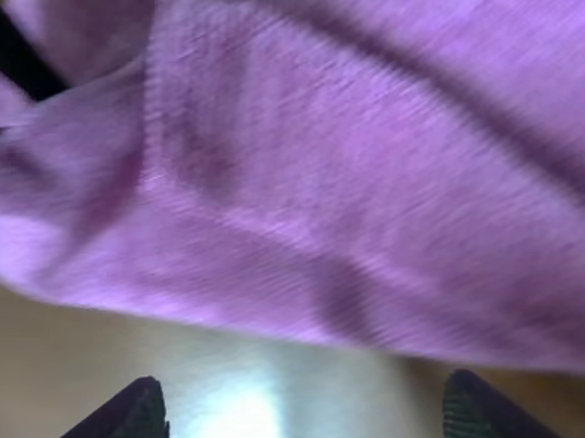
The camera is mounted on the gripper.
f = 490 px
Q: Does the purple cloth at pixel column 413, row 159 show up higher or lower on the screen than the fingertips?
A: Higher.
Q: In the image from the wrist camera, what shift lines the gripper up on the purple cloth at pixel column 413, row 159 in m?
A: Right 0.033 m, up 0.033 m.
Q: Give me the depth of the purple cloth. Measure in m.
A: Approximately 0.136 m.
